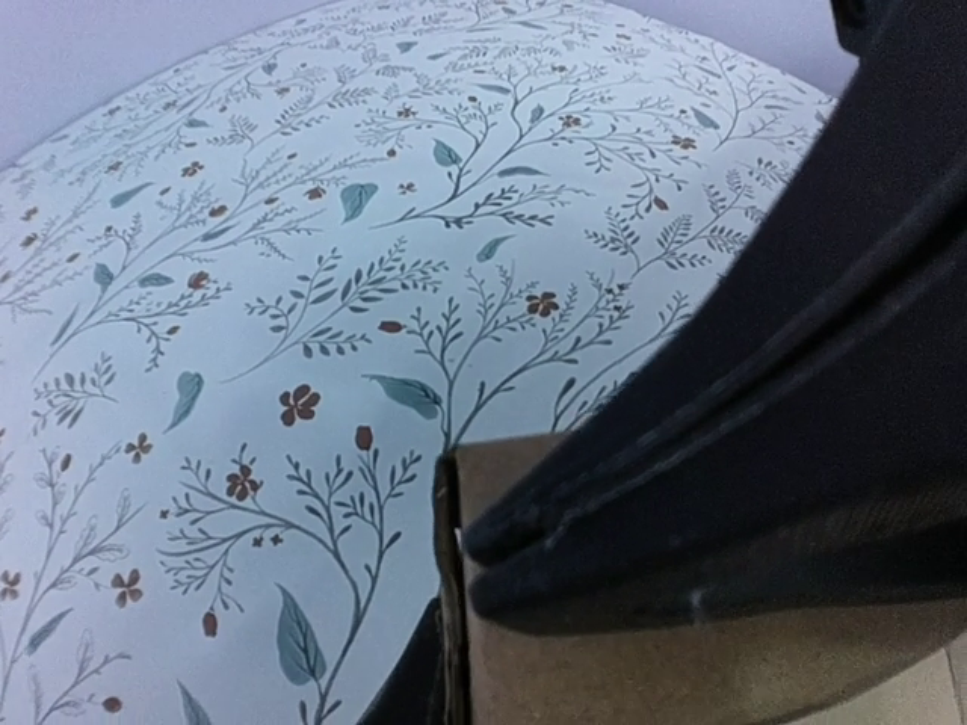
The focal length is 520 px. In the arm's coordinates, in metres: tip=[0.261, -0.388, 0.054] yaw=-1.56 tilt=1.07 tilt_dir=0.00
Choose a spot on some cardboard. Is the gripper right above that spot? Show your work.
Cardboard: pixel (777, 668)
Going straight down, the gripper lands at: (480, 621)
Offset right in the image ≈ 0.035 m
Offset up in the image ≈ -0.015 m
Image right, in the arm's axes = (cos(yaw), sin(yaw)) = (cos(-1.56), sin(-1.56)) = (0.011, -1.000)
Image up, in the arm's axes = (-sin(yaw), cos(yaw)) = (1.000, 0.011)
Move = offset right × image right + offset up × image up = 0.035 × (0.011, -1.000) + (-0.015) × (1.000, 0.011) = (-0.015, -0.035) m
Goal = tip + move = (0.261, -0.388) + (-0.015, -0.035) = (0.246, -0.423) m
Distance to move = √((-0.015)² + (-0.035)²) = 0.038 m
Lined up (within 0.02 m)? 0.038 ≥ 0.02, so no
